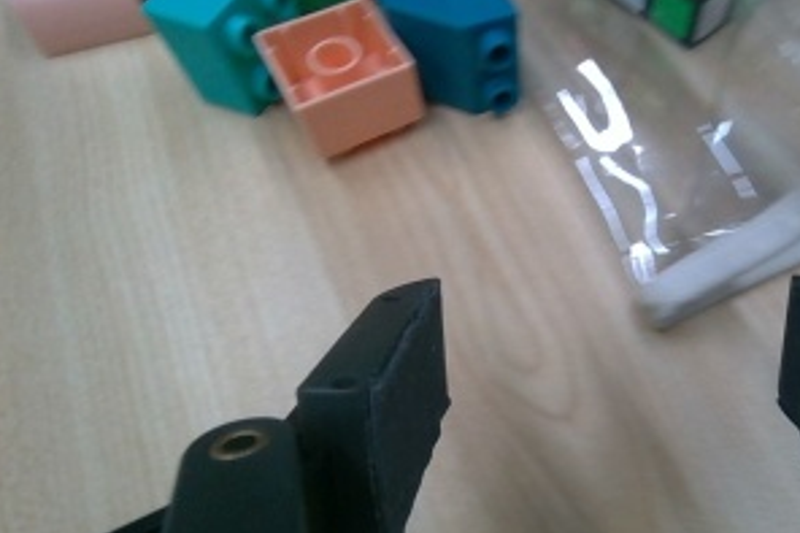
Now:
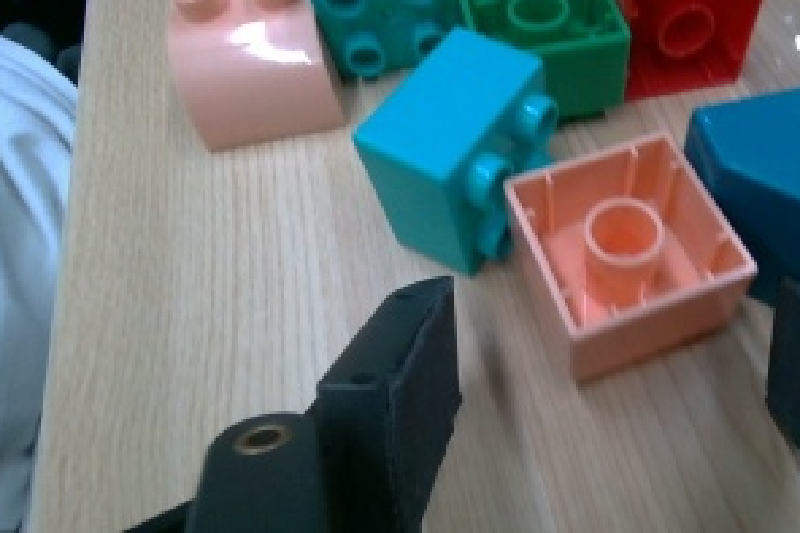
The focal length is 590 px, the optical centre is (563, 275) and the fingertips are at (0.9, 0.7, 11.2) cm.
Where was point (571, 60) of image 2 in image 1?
out of view
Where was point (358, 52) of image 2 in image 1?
out of view
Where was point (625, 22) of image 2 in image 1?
out of view
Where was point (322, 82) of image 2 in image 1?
out of view
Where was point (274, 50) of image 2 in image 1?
out of view
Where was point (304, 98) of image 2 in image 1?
[118, 11]
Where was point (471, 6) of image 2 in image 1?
out of view
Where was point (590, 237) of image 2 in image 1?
[315, 60]
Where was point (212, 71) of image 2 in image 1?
out of view
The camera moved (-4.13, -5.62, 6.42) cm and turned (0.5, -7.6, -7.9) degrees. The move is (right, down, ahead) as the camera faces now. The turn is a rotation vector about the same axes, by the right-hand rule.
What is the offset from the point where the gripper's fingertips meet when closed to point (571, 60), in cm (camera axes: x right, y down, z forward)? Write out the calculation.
In image 1: out of view, so can't triangulate
Depth by eye ≈ 12.0 cm
Right of the camera = (x − centre x) × depth ÷ focal length = (571 − 563) × 12.0 ÷ 590 = 0.2 cm
Down from the camera = (y − centre y) × depth ÷ focal length = (60 − 275) × 12.0 ÷ 590 = -4.4 cm
Offset = (right, down, depth) − fingertips = (0.2, -4.4, 12.0) − (0.9, 0.7, 11.2) = (-0.7, -5.1, 0.8) cm
Between the fingers? no
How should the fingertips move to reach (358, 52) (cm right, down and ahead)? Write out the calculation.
In image 1: out of view, so can't triangulate
Depth by eye ≈ 13.8 cm
Right of the camera = (x − centre x) × depth ÷ focal length = (358 − 563) × 13.8 ÷ 590 = -4.8 cm
Down from the camera = (y − centre y) × depth ÷ focal length = (52 − 275) × 13.8 ÷ 590 = -5.2 cm
Offset = (right, down, depth) − fingertips = (-4.8, -5.2, 13.8) − (0.9, 0.7, 11.2) = (-5.7, -5.9, 2.6) cm
Between the fingers? no
